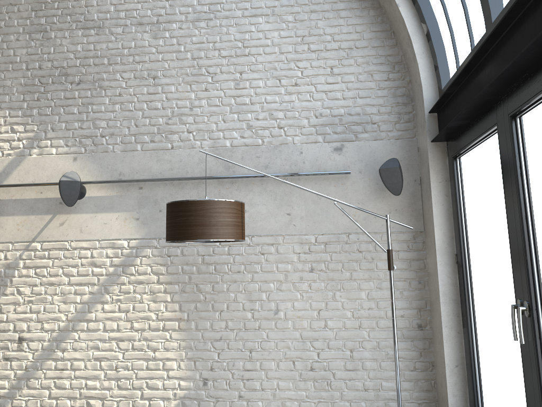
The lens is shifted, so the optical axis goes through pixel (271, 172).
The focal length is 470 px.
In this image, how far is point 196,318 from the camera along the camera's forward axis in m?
3.94

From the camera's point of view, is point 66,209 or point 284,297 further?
point 66,209

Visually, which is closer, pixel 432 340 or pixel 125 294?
pixel 432 340

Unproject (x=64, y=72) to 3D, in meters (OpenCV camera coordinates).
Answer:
(-1.96, -0.95, 4.44)

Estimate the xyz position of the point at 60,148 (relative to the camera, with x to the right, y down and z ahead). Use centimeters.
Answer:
(-194, -22, 432)

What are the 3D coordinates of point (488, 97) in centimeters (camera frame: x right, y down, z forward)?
(120, -42, 260)

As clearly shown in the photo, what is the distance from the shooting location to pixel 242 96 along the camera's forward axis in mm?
4226

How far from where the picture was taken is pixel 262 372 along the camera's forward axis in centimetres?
382

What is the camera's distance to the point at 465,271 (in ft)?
10.9

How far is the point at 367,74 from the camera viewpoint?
415cm

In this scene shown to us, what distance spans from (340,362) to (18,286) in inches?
113

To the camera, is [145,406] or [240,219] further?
[145,406]

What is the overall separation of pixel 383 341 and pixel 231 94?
2460mm

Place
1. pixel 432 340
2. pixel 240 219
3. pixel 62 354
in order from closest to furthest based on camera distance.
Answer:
pixel 240 219 < pixel 432 340 < pixel 62 354

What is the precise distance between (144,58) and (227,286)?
223 centimetres

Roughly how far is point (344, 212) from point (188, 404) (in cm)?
204

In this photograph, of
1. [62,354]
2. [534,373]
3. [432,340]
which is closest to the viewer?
[534,373]

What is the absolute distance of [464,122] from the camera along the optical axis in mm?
3095

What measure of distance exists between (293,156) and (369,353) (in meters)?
1.72

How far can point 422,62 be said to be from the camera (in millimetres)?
3759

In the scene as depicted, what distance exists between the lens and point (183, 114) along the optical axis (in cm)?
426

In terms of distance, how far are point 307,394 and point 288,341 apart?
16.8 inches

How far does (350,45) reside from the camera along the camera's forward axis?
165 inches
